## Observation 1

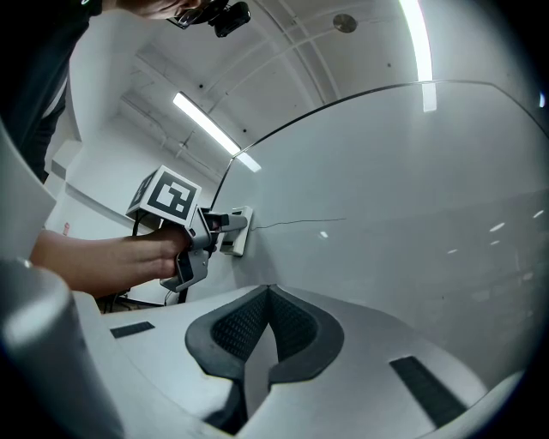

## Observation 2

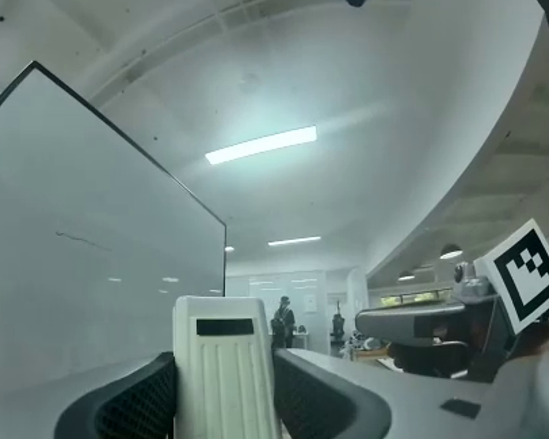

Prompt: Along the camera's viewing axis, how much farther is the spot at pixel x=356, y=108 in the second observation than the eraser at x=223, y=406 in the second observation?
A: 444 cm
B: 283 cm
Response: B

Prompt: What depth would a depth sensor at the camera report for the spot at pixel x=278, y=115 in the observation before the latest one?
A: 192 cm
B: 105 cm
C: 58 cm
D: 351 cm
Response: A

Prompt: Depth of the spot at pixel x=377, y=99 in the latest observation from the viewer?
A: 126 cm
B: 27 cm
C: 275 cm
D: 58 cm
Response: C

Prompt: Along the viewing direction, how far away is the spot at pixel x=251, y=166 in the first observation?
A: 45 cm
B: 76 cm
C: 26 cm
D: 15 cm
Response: A

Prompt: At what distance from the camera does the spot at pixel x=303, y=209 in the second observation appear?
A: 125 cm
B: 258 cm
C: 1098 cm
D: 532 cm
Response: D

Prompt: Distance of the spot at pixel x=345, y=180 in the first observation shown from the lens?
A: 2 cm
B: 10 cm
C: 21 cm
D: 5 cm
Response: C

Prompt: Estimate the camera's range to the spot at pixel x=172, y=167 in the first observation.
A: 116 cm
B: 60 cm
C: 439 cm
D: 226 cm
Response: D

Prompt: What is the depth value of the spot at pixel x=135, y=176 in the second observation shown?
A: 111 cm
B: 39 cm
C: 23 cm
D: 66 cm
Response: D

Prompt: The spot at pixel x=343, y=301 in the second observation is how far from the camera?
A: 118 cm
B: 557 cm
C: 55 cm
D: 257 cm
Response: B

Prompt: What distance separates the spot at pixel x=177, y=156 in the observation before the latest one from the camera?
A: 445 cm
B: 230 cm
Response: B

